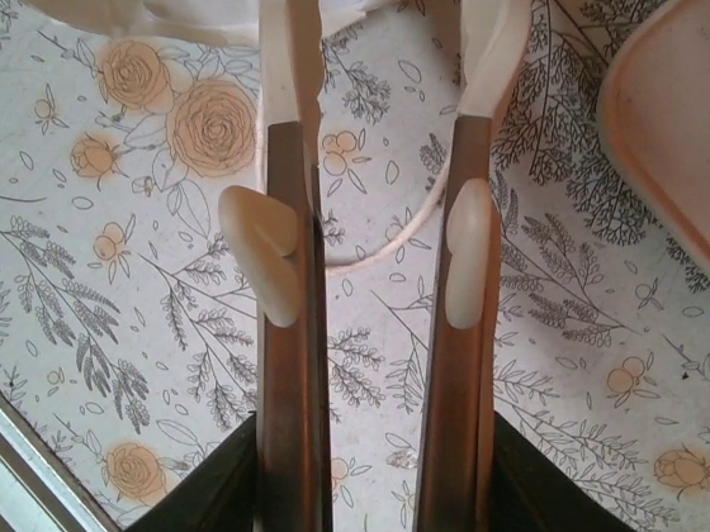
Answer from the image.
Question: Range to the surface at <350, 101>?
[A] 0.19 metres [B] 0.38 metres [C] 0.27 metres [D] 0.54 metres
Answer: A

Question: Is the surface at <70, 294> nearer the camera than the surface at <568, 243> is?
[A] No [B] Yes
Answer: A

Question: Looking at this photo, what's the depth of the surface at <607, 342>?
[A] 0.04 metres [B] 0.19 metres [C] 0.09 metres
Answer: B

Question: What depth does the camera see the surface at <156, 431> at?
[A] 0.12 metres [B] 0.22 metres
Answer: B

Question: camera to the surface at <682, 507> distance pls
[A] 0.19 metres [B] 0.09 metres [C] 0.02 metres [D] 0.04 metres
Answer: A

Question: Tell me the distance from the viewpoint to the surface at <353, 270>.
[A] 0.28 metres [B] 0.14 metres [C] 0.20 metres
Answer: C

